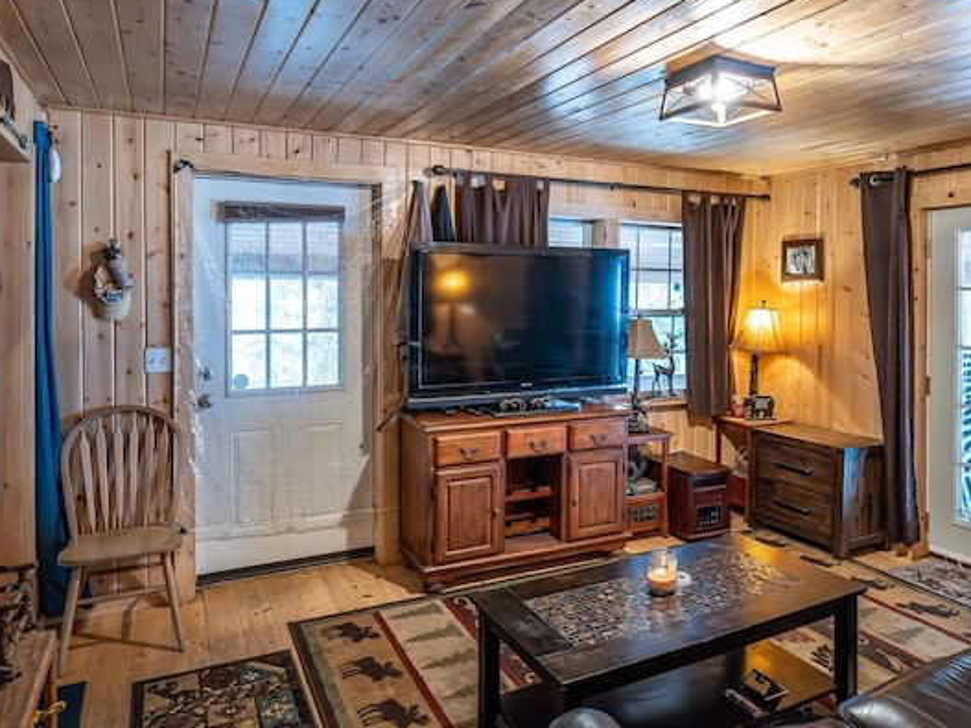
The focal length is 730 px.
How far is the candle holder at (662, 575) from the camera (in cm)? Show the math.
Edge pixels: (662, 547), (662, 596)
Real size ~ 16.3 cm
Size in the image = 596 - 547 = 49 px
Distance from the camera = focal length * real size / size in the image = 730 * 16.3 / 49 = 242.8 cm
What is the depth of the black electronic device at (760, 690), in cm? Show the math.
Edge pixels: (744, 676), (779, 703)
Real size ~ 13.9 cm
Size in the image = sqrt((779 - 744)**2 + (703 - 676)**2) = 44 px
Distance from the camera = focal length * real size / size in the image = 730 * 13.9 / 44 = 230.6 cm
